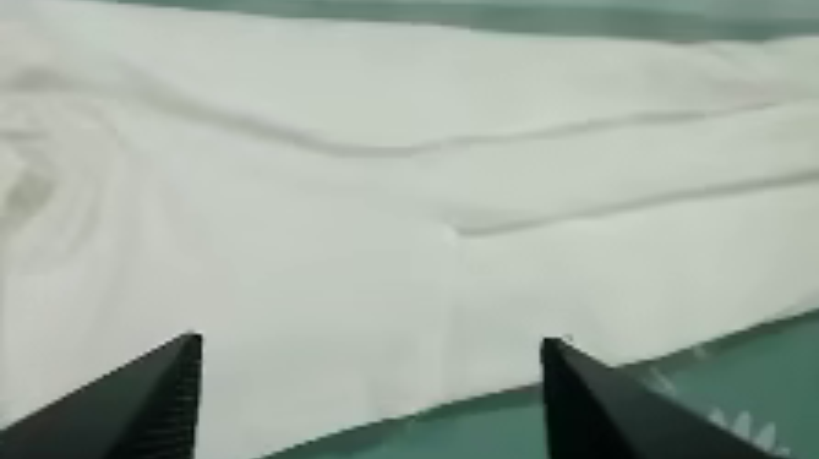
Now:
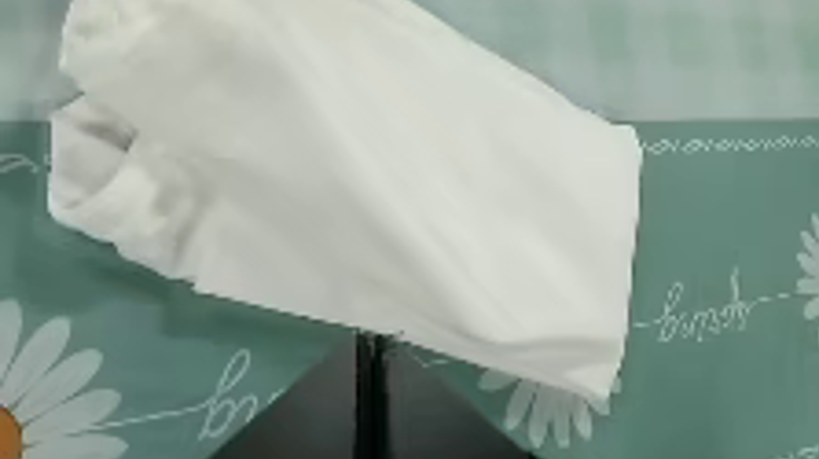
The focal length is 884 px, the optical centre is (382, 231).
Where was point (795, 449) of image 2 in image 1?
out of view
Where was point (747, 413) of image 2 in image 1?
out of view
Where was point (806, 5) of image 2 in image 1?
out of view
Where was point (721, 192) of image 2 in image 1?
out of view
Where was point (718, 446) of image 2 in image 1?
out of view
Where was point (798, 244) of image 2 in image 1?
out of view
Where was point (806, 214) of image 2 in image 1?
out of view
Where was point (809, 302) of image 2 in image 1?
out of view
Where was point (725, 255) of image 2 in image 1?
out of view
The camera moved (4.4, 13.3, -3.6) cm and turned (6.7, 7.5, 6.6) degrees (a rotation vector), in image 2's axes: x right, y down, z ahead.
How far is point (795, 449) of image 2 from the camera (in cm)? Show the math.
Match in image 1: out of view, so can't triangulate
Depth ~ 63.0 cm
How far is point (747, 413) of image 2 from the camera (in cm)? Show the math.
Match in image 1: out of view, so can't triangulate
Depth ~ 60.7 cm
